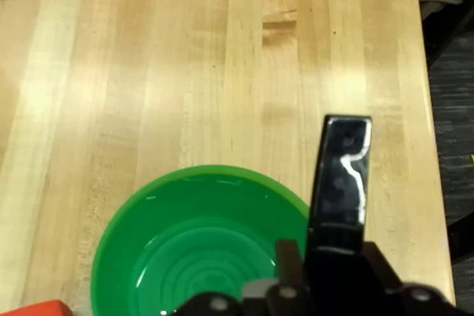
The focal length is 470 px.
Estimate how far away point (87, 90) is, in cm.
31.3
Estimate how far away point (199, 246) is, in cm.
27.3
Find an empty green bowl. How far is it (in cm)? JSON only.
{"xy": [200, 241], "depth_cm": 27.3}
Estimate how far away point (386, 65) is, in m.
0.356
